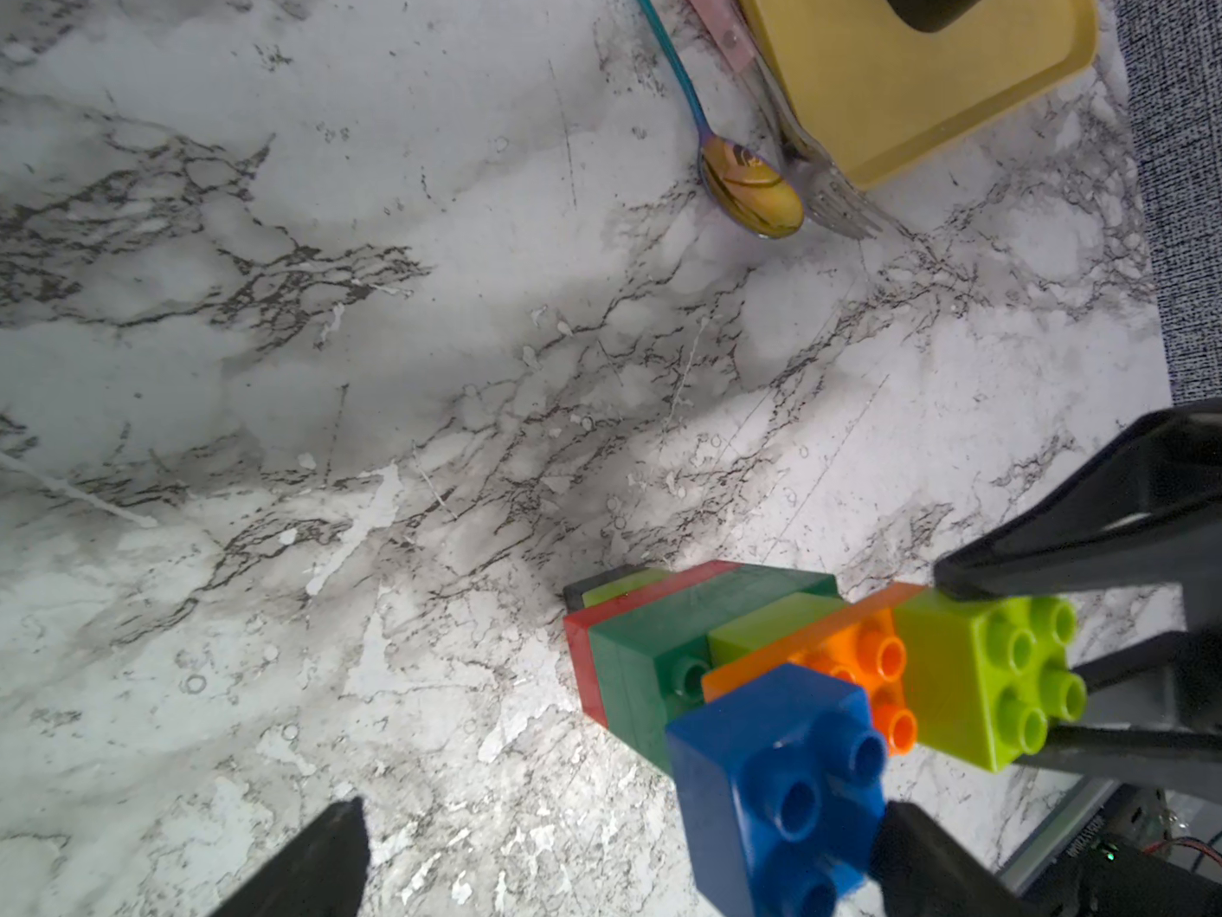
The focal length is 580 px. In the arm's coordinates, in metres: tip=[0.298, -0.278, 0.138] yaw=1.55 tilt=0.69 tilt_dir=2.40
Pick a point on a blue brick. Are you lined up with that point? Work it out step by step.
Blue brick: at (776, 791)
Spot straight below the gripper: (444, 664)
Error right in the image ≈ 0.014 m
Error up in the image ≈ 0.012 m (as if seen from straight overhead; perspective puts the point's pixel below the landing spot)
Image right, in the arm's axes = (cos(yaw), sin(yaw)) = (cos(1.55), sin(1.55)) = (0.021, 1.000)
Image up, in the arm's axes = (-sin(yaw), cos(yaw)) = (-1.000, 0.021)
Move = error right * image right + error up * image up = 0.014 * (0.021, 1.000) + 0.012 * (-1.000, 0.021) = (-0.012, 0.014) m
Goal = tip + move = (0.298, -0.278) + (-0.012, 0.014) = (0.286, -0.264) m
Length of the move = sqrt((-0.012)^2 + 0.014^2) = 0.018 m
Lined up (within 0.02 m)? 0.018 < 0.02, so yes
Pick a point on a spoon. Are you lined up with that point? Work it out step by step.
Spoon: at (750, 188)
Spot straight below the gripper: (444, 664)
Error right in the image ≈ 0.123 m
Error up in the image ≈ 0.179 m
Image right, in the arm's axes = (cos(yaw), sin(yaw)) = (cos(1.55), sin(1.55)) = (0.021, 1.000)
Image up, in the arm's axes = (-sin(yaw), cos(yaw)) = (-1.000, 0.021)
Move = error right * image right + error up * image up = 0.123 * (0.021, 1.000) + 0.179 * (-1.000, 0.021) = (-0.176, 0.127) m
Goal = tip + move = (0.298, -0.278) + (-0.176, 0.127) = (0.122, -0.151) m
Length of the move = sqrt((-0.176)^2 + 0.127^2) = 0.217 m
Lined up (within 0.02 m)? 0.217 >= 0.02, so no
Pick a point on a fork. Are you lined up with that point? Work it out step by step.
Fork: at (841, 210)
Spot straight below the gripper: (444, 664)
Error right in the image ≈ 0.188 m
Error up in the image ≈ 0.188 m
Image right, in the arm's axes = (cos(yaw), sin(yaw)) = (cos(1.55), sin(1.55)) = (0.021, 1.000)
Image up, in the arm's axes = (-sin(yaw), cos(yaw)) = (-1.000, 0.021)
Move = error right * image right + error up * image up = 0.188 * (0.021, 1.000) + 0.188 * (-1.000, 0.021) = (-0.184, 0.192) m
Goal = tip + move = (0.298, -0.278) + (-0.184, 0.192) = (0.114, -0.086) m
Length of the move = sqrt((-0.184)^2 + 0.192^2) = 0.266 m
Lined up (within 0.02 m)? 0.266 >= 0.02, so no
